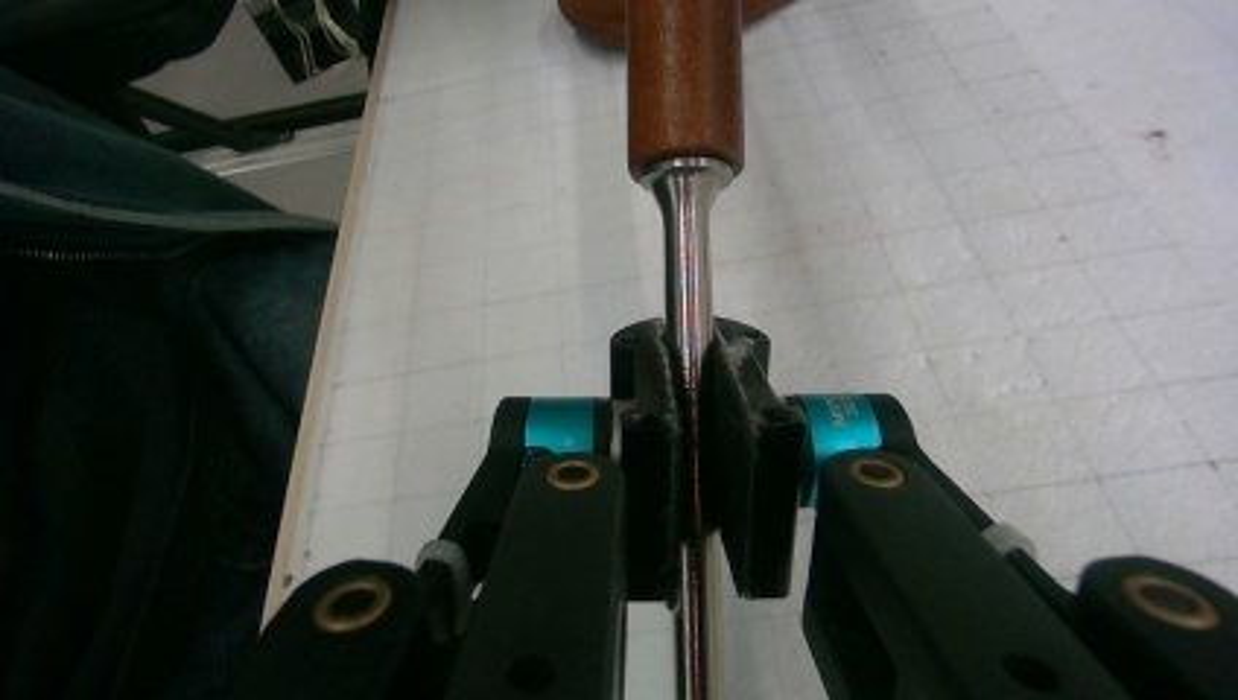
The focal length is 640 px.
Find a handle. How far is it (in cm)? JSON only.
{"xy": [684, 80], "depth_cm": 10.8}
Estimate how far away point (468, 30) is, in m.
0.28
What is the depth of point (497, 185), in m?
0.23
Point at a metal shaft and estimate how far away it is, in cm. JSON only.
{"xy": [684, 182], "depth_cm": 10.9}
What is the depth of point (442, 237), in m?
0.21
